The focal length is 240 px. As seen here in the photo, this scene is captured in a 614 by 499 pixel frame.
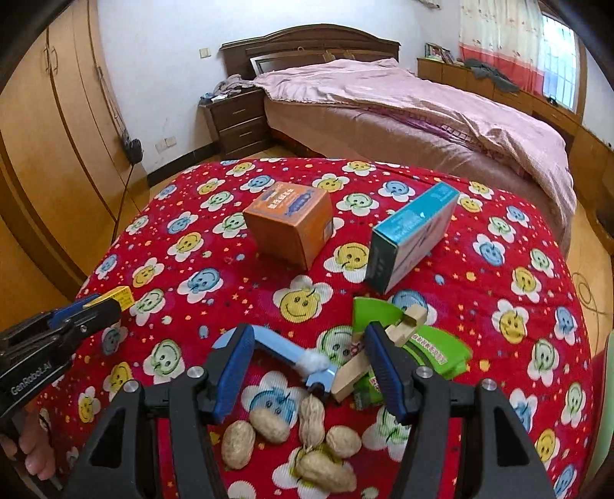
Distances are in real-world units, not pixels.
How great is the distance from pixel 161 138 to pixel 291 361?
2057 millimetres

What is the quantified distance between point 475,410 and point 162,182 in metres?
2.19

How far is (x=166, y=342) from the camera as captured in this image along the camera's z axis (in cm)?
14.5

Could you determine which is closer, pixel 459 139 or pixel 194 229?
pixel 194 229

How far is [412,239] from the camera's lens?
4.93 inches

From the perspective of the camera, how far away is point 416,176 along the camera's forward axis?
246 mm

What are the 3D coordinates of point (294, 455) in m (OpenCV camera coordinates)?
(-0.007, 0.100, 0.095)

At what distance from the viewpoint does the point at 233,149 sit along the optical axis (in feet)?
5.08

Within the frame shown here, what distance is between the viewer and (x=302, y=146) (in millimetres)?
1357

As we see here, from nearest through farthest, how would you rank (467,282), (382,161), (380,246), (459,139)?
(380,246)
(467,282)
(459,139)
(382,161)

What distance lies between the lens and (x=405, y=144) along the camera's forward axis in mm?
724

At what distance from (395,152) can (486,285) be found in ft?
2.63

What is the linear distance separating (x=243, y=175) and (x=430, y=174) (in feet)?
0.80

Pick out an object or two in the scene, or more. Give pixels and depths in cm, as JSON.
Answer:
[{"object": "yellow box", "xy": [119, 298], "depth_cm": 13.7}, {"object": "teal box", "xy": [413, 234], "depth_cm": 12.3}, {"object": "cloth", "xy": [499, 269], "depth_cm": 15.4}, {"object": "orange box", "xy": [290, 227], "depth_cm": 14.5}]

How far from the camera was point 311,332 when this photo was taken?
0.14 meters

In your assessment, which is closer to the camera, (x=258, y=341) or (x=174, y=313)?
(x=258, y=341)

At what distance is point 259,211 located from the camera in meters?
0.16

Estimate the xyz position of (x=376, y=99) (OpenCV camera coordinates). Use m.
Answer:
(0.296, -0.721, 0.800)
